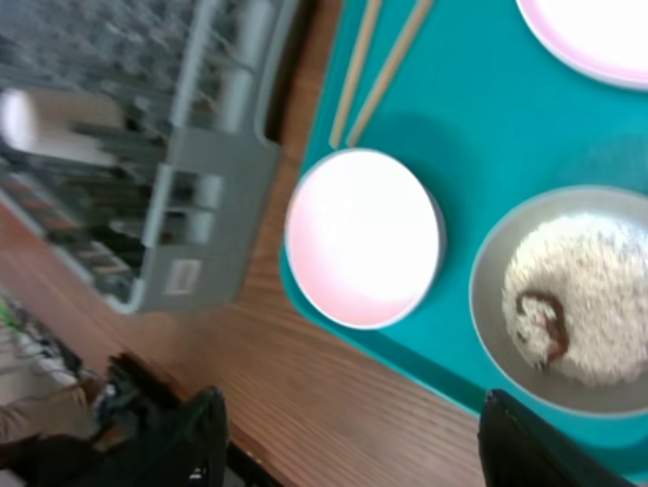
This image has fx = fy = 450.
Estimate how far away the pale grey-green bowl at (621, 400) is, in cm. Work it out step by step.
Actual size: about 12.4 cm
Opposite edges: (599, 187), (599, 415)
Size in the image = 415 - 187 = 228 px
Distance from the camera = focal length * actual size / size in the image = 450 * 12.4 / 228 = 24.5 cm
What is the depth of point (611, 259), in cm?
25.8
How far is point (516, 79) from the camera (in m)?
0.29
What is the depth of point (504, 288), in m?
0.28
